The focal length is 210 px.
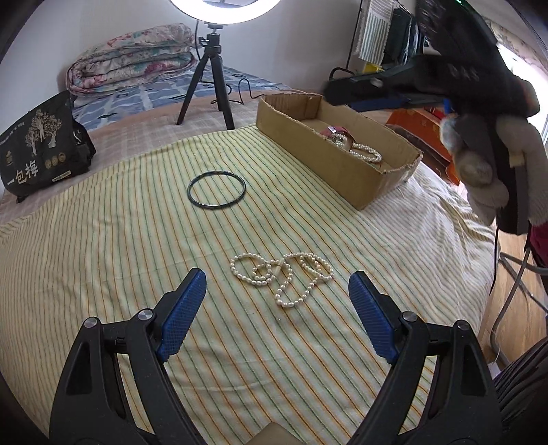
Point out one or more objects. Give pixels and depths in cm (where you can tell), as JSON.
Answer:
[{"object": "cardboard box", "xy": [329, 161], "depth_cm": 25.2}, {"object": "dark ring bangle", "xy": [217, 189]}, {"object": "folded quilt", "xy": [130, 58]}, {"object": "white pearl necklace", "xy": [283, 276]}, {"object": "black bag", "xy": [38, 151]}, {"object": "black tripod", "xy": [219, 81], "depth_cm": 31.9}]

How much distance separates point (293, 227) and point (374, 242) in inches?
3.73

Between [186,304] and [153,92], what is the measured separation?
86.9 cm

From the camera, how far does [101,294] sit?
132 mm

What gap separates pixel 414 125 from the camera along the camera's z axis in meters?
1.301

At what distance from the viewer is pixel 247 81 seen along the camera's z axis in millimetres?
781

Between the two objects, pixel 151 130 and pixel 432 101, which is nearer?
pixel 432 101

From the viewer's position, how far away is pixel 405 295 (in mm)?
175

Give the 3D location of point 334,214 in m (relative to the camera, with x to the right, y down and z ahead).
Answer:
(0.069, -0.002, 0.239)

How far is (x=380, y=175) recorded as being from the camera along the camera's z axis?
0.673 feet

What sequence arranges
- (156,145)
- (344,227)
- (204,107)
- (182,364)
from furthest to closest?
1. (204,107)
2. (156,145)
3. (344,227)
4. (182,364)

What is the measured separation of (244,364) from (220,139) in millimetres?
317

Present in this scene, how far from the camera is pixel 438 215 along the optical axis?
27.0 centimetres

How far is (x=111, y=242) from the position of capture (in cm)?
17.1

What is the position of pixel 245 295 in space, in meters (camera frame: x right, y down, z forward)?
(-0.024, 0.065, 0.162)

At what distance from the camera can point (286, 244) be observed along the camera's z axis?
0.669 feet

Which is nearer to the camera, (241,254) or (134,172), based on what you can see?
(241,254)

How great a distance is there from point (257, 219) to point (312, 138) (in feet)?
0.419
